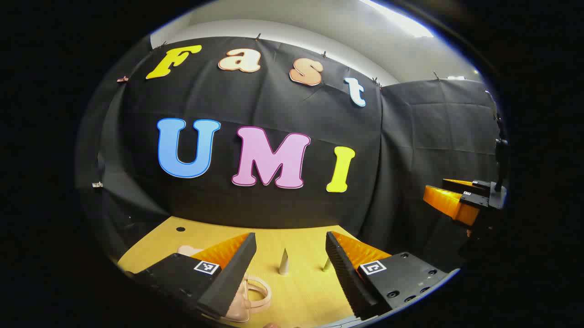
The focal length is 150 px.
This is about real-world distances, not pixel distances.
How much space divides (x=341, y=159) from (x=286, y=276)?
2.414 ft

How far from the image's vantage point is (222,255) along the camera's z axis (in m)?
0.085

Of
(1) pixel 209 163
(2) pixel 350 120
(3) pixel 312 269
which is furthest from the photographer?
(2) pixel 350 120

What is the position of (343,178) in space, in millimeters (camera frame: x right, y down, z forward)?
(318, 84, 849)

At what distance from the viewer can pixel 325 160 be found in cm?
79.1

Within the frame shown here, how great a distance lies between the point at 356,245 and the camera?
9.9 centimetres

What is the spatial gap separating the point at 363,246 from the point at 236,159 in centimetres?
65.8

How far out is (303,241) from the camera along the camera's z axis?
2.178 feet

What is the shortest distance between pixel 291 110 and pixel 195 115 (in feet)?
1.629

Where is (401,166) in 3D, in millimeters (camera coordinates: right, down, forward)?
(796, -5, 841)

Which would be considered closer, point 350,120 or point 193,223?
point 193,223

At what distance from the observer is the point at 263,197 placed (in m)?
0.719

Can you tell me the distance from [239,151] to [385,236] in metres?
1.194

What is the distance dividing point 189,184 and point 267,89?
688 millimetres

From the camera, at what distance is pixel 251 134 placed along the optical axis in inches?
25.73

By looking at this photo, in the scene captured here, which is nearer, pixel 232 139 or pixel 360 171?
pixel 232 139

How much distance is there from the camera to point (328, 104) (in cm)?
75.8

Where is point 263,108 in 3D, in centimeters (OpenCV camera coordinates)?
(-13.8, -32.7, 66.3)

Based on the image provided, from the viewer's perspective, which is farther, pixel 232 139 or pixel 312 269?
pixel 232 139

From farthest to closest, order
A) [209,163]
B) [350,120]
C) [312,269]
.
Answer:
[350,120]
[209,163]
[312,269]

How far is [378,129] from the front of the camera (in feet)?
2.950

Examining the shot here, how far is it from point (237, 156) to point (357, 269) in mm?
676

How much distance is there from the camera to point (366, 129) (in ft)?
2.833
